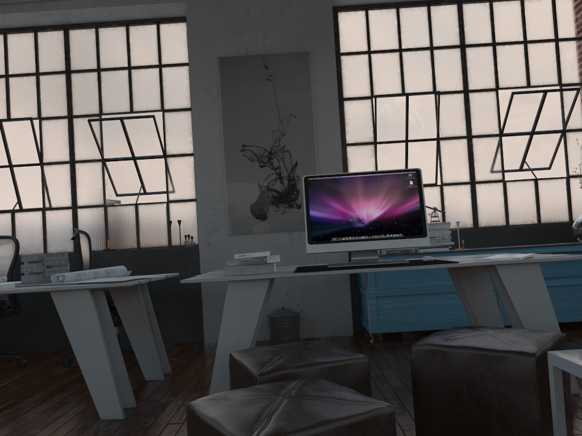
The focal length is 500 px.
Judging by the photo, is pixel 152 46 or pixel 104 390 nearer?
pixel 104 390

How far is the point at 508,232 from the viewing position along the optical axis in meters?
4.73

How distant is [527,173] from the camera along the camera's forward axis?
3219cm

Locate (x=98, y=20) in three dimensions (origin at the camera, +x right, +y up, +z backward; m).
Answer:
(-1.89, 2.08, -4.95)

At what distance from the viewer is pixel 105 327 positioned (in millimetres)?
2764

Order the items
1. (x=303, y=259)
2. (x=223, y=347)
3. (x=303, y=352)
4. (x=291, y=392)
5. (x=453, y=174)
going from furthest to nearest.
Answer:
(x=453, y=174) → (x=303, y=259) → (x=223, y=347) → (x=303, y=352) → (x=291, y=392)

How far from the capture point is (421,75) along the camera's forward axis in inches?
195

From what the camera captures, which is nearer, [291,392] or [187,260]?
[291,392]

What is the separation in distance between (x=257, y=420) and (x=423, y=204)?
6.62 feet

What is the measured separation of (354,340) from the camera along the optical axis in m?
4.32

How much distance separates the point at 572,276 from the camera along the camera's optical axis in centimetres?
431

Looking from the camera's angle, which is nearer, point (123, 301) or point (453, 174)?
point (123, 301)

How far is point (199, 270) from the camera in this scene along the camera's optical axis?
4.76 meters

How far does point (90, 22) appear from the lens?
4978 mm

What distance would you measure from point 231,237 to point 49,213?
1880 millimetres

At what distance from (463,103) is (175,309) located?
11.2ft

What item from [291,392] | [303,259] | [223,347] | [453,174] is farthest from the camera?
[453,174]

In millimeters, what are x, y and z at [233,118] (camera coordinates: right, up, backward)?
(-524, 1044, -4621)

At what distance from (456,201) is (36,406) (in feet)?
12.8

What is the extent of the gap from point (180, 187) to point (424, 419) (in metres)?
3.60

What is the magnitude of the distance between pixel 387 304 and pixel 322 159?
1433mm

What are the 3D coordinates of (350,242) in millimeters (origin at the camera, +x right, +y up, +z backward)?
(350, -59, -2940)

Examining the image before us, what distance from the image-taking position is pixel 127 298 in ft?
11.1
